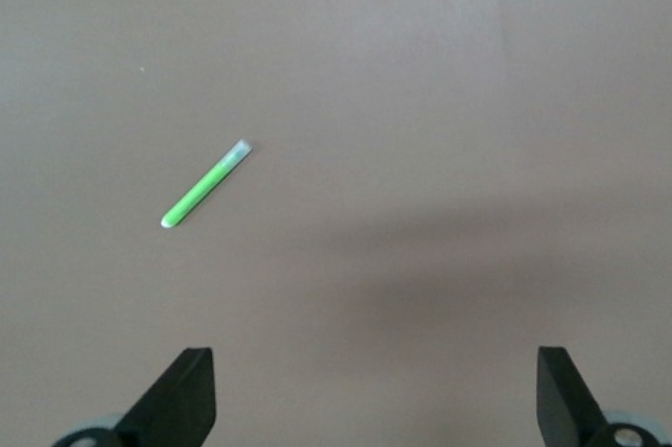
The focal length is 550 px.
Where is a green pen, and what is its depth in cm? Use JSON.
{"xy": [242, 149], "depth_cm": 59.5}
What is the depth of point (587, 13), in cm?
54.8
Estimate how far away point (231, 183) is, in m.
0.602
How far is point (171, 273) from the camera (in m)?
0.622
